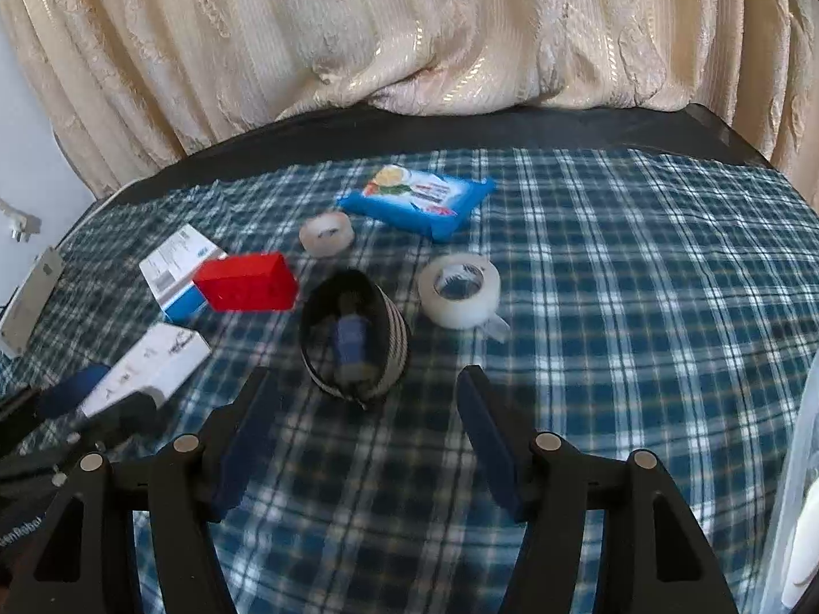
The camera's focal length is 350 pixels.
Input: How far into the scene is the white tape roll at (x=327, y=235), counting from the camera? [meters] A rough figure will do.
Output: 0.24
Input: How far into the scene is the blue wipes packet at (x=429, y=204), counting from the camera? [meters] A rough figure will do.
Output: 0.22
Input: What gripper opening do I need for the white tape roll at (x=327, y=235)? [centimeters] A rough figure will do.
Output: 4
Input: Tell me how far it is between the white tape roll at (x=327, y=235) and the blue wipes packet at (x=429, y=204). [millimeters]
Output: 74
